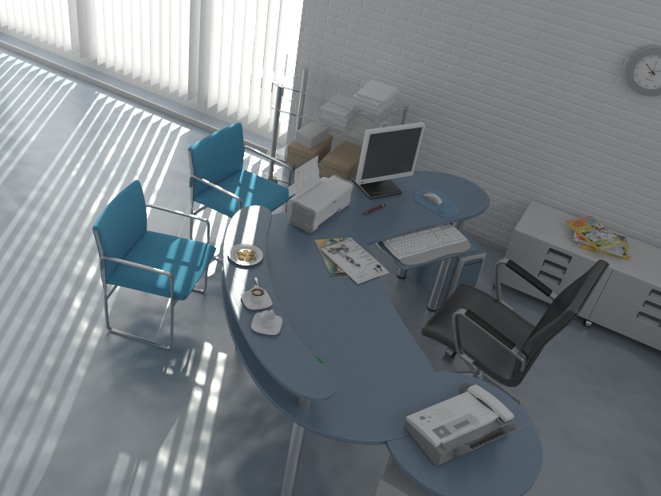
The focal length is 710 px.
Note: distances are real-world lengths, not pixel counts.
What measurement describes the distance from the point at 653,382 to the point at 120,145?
4088 millimetres

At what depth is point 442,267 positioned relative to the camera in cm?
426

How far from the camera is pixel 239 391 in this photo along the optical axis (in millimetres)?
3719

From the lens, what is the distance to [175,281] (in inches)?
146

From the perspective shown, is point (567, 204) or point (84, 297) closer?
point (84, 297)

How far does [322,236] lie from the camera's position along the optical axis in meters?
3.63

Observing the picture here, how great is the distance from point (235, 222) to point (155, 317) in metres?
1.02

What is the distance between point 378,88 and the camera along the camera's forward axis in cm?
471

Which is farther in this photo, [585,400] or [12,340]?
[585,400]

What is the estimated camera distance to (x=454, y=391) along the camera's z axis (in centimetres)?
291

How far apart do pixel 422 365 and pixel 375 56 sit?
2589 mm

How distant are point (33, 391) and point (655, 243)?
3788 mm

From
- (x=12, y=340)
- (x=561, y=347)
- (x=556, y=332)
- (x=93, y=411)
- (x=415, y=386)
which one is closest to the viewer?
(x=415, y=386)

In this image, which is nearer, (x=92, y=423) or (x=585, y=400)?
(x=92, y=423)

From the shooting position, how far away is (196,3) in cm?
548

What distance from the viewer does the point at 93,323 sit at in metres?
3.95

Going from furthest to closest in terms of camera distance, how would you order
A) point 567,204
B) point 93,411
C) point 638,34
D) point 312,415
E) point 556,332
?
1. point 567,204
2. point 638,34
3. point 93,411
4. point 556,332
5. point 312,415

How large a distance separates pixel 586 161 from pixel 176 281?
2653mm

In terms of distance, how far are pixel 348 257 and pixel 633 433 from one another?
187 cm

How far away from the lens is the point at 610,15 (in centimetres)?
406

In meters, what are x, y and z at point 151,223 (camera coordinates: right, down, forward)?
(-1.22, -0.17, 4.76)

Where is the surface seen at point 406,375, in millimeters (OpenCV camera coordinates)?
(313, 528, 2947)

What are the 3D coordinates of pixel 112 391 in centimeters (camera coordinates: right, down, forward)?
(-112, 74, 359)
